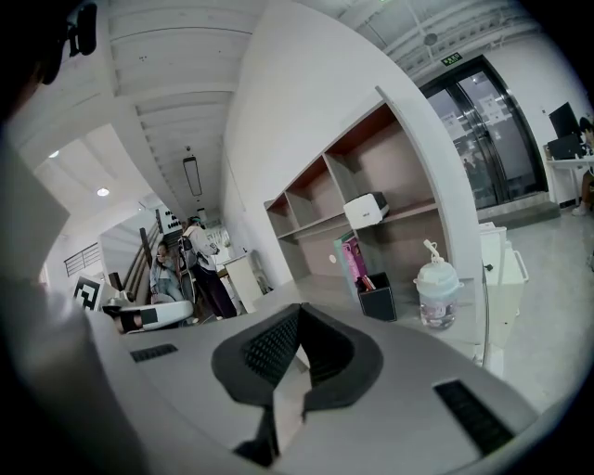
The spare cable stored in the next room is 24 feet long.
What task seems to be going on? Unclear; perhaps handling items on a desk
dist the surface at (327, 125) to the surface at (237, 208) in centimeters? 202.8 centimetres
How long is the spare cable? The spare cable is 24 feet long.
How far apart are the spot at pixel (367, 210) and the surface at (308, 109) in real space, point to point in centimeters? 59.7 centimetres
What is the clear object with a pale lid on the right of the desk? It looks like a plastic drink bottle or jug.
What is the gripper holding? Nothing visible
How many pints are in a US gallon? There are 8 pints in a US gallon.
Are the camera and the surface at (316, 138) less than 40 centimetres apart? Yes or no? No
